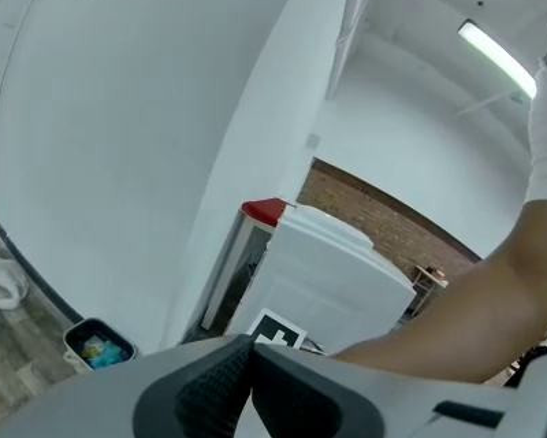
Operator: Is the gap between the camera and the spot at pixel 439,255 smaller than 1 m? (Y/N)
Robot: N
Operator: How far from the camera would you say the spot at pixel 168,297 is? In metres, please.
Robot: 0.517
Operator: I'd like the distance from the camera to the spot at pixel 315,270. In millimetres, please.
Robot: 326
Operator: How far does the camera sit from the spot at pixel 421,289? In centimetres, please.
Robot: 279.0
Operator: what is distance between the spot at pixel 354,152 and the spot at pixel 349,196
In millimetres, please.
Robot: 597
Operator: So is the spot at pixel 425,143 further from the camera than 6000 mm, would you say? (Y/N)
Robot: N
